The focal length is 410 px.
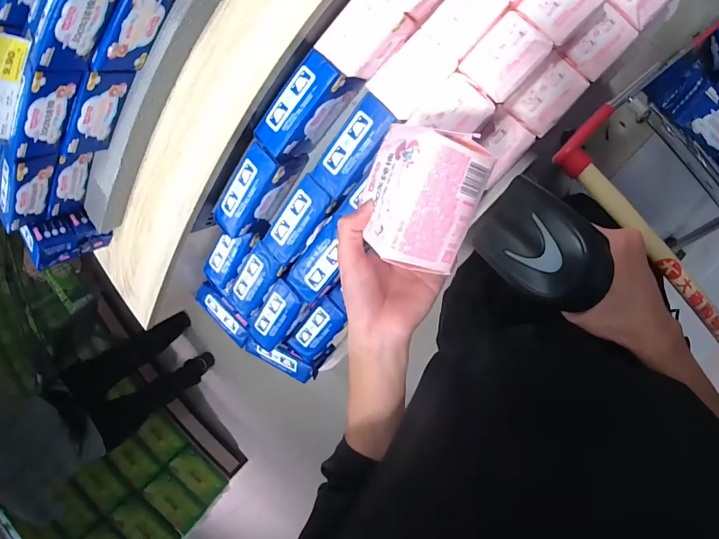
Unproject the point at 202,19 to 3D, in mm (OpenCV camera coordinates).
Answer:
(-229, -323, 450)

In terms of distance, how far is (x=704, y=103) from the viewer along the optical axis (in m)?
0.377

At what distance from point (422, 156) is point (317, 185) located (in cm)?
29.2

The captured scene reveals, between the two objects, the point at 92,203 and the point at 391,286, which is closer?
the point at 391,286

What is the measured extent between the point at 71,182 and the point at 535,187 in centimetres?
68.9

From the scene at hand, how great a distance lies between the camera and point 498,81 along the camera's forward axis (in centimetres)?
41.9

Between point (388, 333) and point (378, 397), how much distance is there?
6.6 centimetres

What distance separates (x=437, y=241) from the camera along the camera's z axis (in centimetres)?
31.1

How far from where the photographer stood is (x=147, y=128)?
54.1 centimetres

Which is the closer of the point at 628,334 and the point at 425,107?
the point at 628,334

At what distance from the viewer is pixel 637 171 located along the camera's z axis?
3.307 ft

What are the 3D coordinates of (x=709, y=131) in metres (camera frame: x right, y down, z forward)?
(0.477, -0.193, 0.392)

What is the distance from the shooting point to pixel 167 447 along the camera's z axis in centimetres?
226.1

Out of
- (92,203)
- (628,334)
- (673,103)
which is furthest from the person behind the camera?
(92,203)

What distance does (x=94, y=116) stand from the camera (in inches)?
18.24

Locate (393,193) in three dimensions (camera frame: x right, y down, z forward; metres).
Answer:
(0.025, -0.056, 0.303)

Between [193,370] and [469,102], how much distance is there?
2394 mm

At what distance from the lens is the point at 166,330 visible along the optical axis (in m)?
2.361

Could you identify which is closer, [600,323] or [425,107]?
[600,323]

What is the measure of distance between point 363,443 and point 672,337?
0.294 meters

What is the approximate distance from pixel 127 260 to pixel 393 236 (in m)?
0.586

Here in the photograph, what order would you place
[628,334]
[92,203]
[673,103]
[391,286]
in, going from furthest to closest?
[92,203], [673,103], [391,286], [628,334]

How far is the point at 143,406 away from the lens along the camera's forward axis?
7.475 feet
